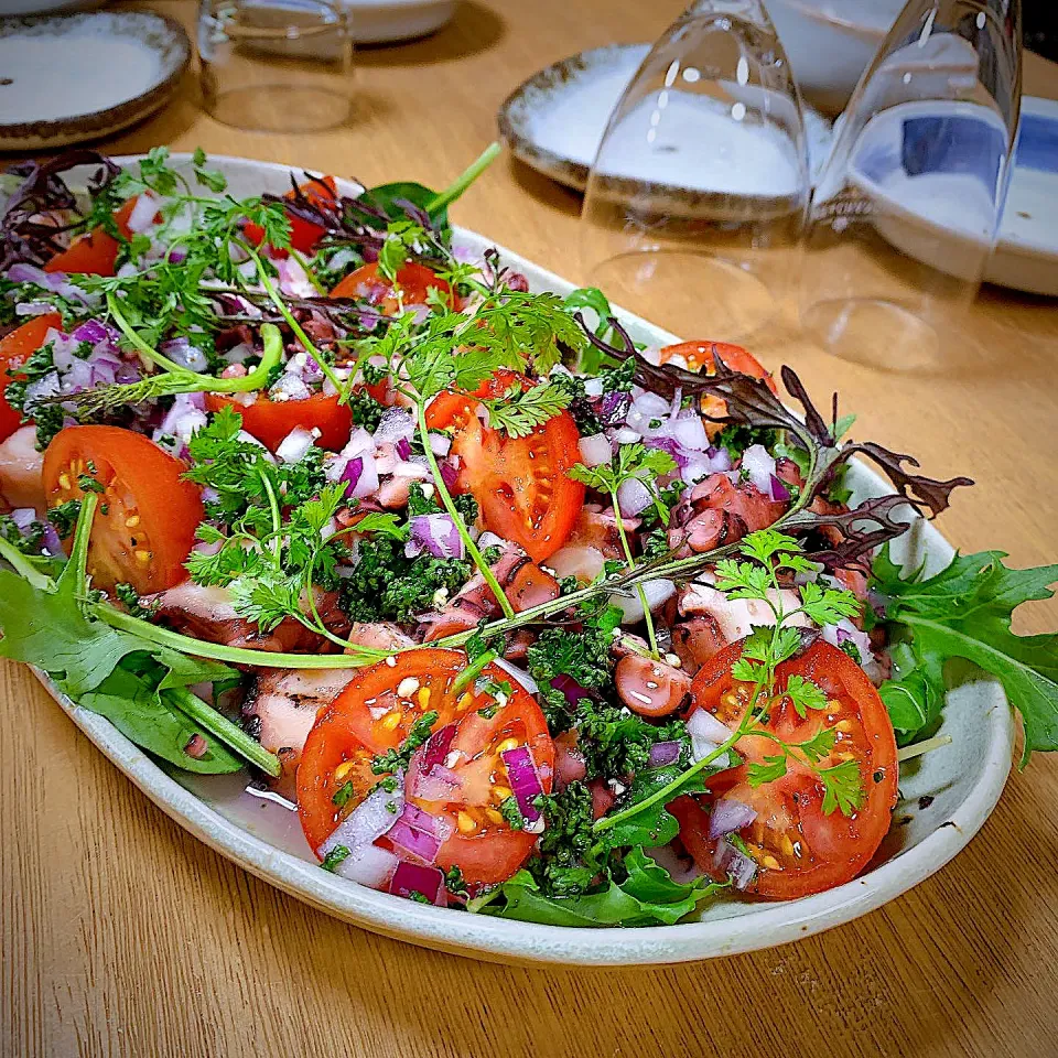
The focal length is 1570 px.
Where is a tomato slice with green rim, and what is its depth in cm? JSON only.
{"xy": [467, 756], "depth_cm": 33.7}
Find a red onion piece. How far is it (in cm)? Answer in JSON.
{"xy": [524, 780], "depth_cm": 33.5}
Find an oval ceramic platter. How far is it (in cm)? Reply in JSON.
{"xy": [528, 942], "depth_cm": 31.6}
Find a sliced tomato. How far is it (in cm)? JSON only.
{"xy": [799, 792], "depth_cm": 34.6}
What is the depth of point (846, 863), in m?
0.338
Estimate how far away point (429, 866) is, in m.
0.335
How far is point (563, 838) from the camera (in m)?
0.341
